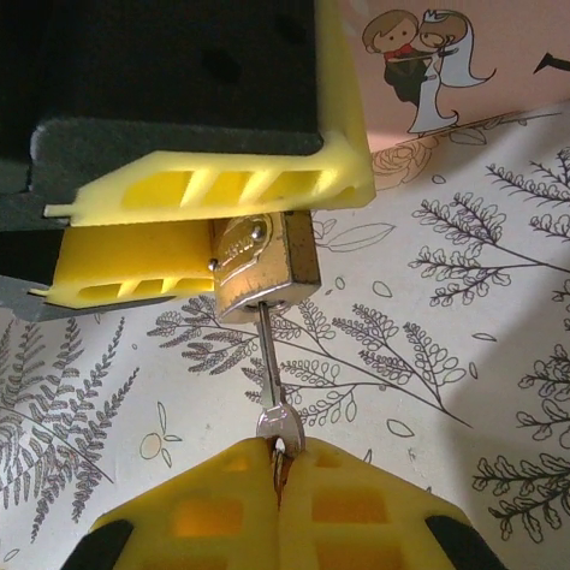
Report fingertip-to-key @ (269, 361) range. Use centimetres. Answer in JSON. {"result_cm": 2.1}
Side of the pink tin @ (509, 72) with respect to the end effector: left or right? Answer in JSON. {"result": "right"}
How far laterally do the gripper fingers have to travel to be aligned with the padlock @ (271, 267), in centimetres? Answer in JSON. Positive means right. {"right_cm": -0.1}
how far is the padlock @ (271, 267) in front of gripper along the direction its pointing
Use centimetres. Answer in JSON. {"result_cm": 1.4}
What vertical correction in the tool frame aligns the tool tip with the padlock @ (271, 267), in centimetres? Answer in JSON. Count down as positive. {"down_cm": -3.7}
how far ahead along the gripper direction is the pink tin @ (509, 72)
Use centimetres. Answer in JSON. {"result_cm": 6.2}
